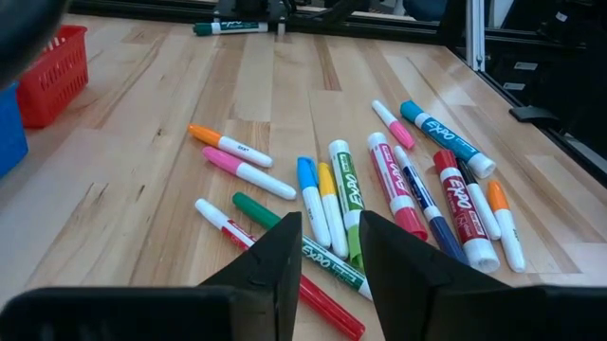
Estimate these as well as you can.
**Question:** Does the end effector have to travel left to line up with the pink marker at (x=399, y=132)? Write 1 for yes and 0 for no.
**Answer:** 0

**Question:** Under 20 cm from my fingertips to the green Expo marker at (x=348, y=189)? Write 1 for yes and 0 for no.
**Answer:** 1

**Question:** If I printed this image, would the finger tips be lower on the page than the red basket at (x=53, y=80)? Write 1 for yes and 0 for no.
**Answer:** 1

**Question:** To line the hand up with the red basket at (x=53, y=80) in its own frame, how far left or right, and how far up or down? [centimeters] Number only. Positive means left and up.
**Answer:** +23.2, +4.1

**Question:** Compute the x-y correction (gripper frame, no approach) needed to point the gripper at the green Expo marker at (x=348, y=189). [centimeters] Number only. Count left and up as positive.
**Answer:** -2.1, -3.3

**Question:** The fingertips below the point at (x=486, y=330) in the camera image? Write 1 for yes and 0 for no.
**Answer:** 0

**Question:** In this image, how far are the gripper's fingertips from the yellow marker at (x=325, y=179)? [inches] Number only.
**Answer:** 5.2

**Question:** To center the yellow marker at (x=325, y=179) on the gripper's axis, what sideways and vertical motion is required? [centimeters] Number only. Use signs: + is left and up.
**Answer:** -0.5, -3.1

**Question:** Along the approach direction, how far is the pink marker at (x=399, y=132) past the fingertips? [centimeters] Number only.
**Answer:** 20.9

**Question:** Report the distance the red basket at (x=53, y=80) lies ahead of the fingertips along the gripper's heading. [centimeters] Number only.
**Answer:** 18.2

